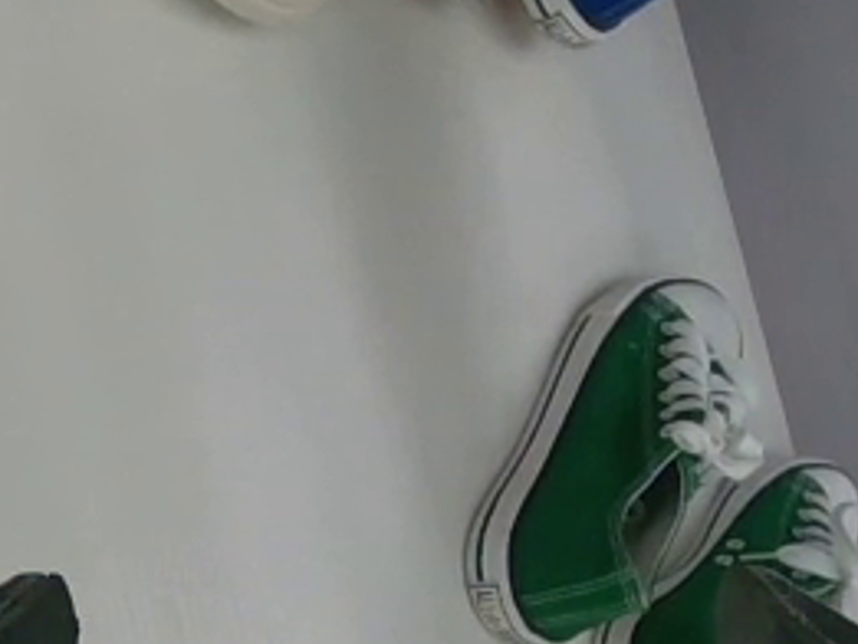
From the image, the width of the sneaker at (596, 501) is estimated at 9.0 cm.
